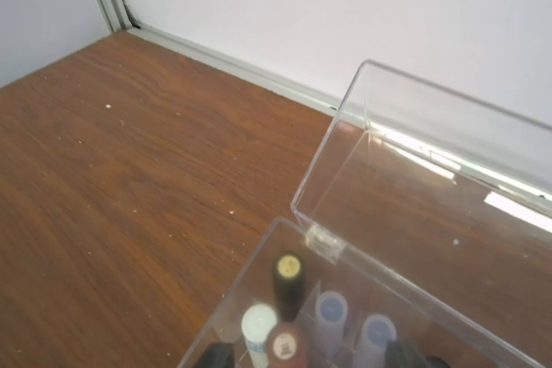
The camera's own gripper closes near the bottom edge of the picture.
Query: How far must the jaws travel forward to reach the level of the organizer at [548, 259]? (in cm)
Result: ~17.0 cm.
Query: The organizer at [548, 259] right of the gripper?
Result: Yes.
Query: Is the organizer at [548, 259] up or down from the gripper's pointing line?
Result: Down.
